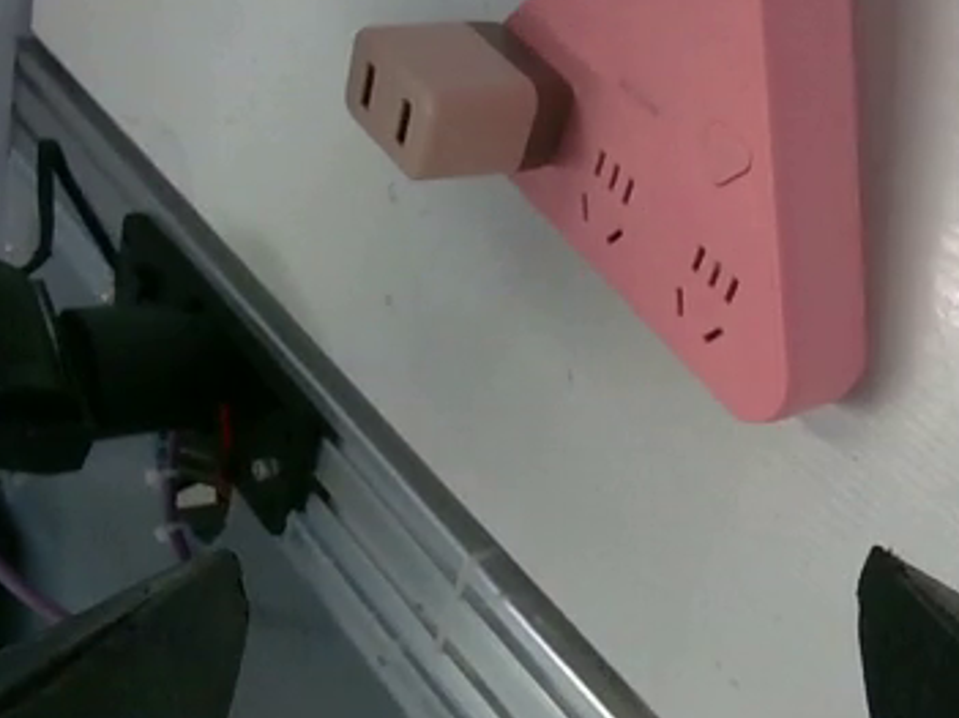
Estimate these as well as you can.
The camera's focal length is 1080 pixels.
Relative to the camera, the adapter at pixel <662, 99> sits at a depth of 25.9 cm.
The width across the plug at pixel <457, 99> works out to 5.7 cm.
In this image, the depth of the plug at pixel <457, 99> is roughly 26.3 cm.
